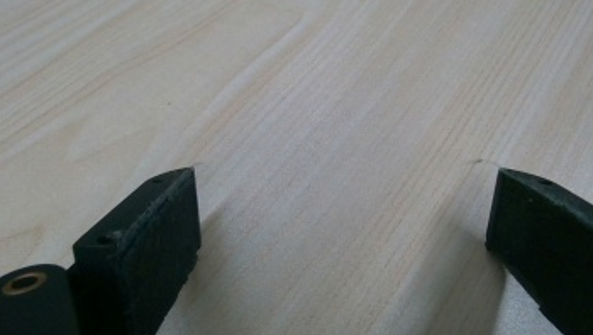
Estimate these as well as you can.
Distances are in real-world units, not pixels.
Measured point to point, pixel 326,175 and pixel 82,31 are 11 cm apart.
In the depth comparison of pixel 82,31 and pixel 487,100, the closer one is pixel 487,100.
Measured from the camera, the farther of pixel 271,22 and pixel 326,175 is pixel 271,22.
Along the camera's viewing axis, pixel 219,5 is 15 cm out.
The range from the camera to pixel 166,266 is 8 cm.
